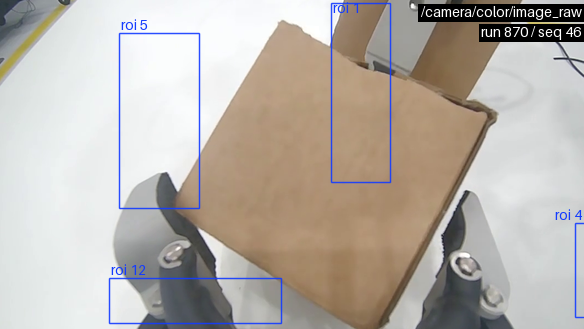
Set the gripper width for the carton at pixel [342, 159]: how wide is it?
Approx. 89 millimeters.

